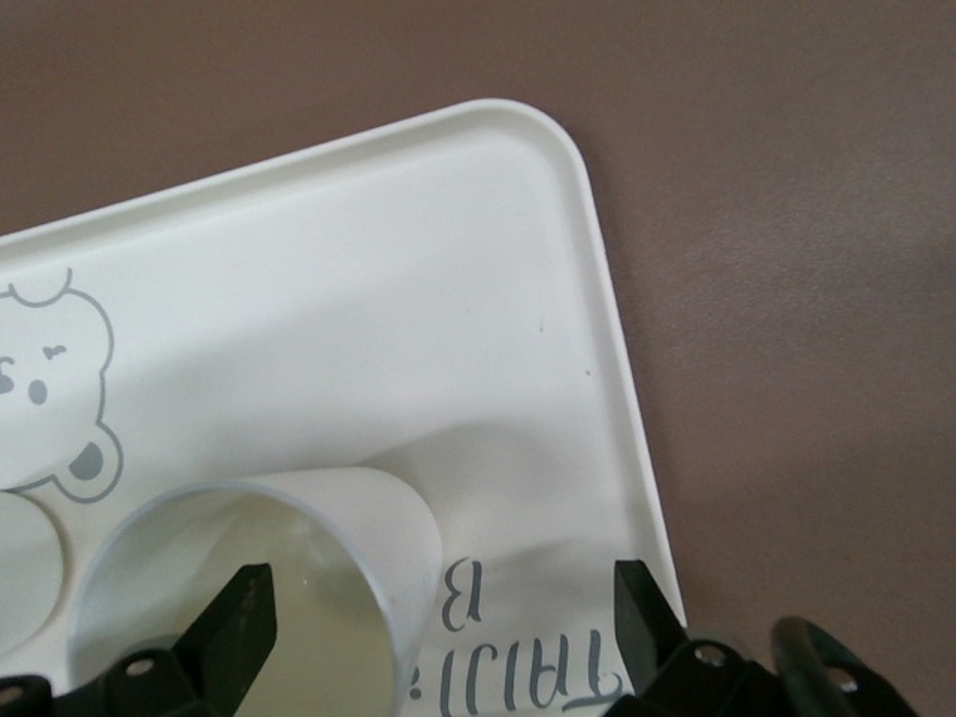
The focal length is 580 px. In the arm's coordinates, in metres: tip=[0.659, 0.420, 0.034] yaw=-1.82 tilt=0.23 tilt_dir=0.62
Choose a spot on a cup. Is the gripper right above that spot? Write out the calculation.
Cup: pixel (347, 537)
Where the gripper would land: (443, 571)
Gap right in the image ≈ -0.015 m
Gap up in the image ≈ 0.018 m
Image right, in the arm's axes = (cos(yaw), sin(yaw)) = (cos(-1.82), sin(-1.82)) = (-0.247, -0.969)
Image up, in the arm's axes = (-sin(yaw), cos(yaw)) = (0.969, -0.247)
Move = gap right * image right + gap up * image up = -0.015 * (-0.247, -0.969) + 0.018 * (0.969, -0.247) = (0.021, 0.010) m
Target = tip + move = (0.659, 0.420) + (0.021, 0.010) = (0.680, 0.430) m
Length of the move = sqrt(0.021^2 + 0.010^2) = 0.023 m
Lined up (within 0.02 m)? 0.023 >= 0.02, so no
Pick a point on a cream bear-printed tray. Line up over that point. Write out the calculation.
Cream bear-printed tray: pixel (386, 298)
Where the gripper would land: (443, 571)
Gap right in the image ≈ -0.028 m
Gap up in the image ≈ 0.084 m
Image right, in the arm's axes = (cos(yaw), sin(yaw)) = (cos(-1.82), sin(-1.82)) = (-0.247, -0.969)
Image up, in the arm's axes = (-sin(yaw), cos(yaw)) = (0.969, -0.247)
Move = gap right * image right + gap up * image up = -0.028 * (-0.247, -0.969) + 0.084 * (0.969, -0.247) = (0.088, 0.006) m
Target = tip + move = (0.659, 0.420) + (0.088, 0.006) = (0.747, 0.426) m
Length of the move = sqrt(0.088^2 + 0.006^2) = 0.088 m
Already lined up (within 0.02 m)? 0.088 >= 0.02, so no
